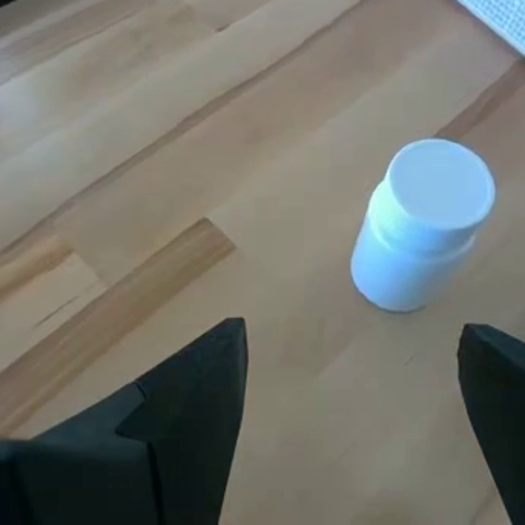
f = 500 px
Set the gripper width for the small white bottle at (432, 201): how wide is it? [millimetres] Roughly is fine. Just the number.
37
